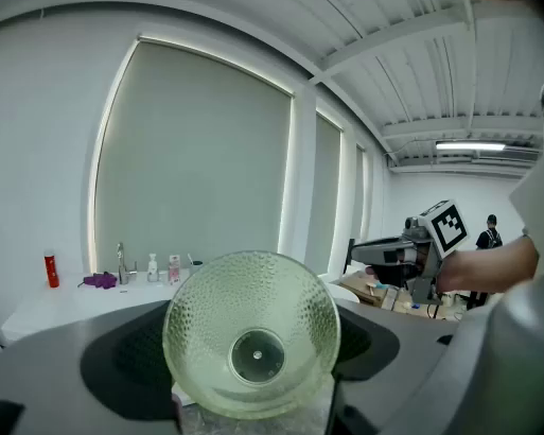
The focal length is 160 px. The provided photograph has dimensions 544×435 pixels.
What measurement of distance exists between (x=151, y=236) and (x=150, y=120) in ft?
2.632

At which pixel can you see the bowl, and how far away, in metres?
[252, 349], 0.084 metres

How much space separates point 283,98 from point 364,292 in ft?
7.210

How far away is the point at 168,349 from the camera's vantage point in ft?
0.190

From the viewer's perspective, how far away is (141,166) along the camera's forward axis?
2.684 feet

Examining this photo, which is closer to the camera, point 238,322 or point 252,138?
point 238,322

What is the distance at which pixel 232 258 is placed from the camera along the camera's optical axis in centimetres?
9.4

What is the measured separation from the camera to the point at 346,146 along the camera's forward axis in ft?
7.169

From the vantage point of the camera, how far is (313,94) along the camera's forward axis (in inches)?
62.27

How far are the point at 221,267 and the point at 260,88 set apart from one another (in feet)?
5.887

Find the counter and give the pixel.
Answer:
(63, 309)

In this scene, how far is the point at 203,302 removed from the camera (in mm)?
85

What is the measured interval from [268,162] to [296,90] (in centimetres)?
96.4

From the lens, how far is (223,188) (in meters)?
1.198

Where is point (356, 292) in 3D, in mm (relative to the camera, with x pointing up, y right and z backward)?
(-764, 896, -1496)

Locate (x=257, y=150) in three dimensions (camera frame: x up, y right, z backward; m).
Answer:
(0.602, -0.124, -1.363)

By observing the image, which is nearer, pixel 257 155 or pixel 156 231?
pixel 156 231

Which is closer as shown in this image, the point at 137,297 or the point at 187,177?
the point at 137,297

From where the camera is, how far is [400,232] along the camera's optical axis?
313.4 cm
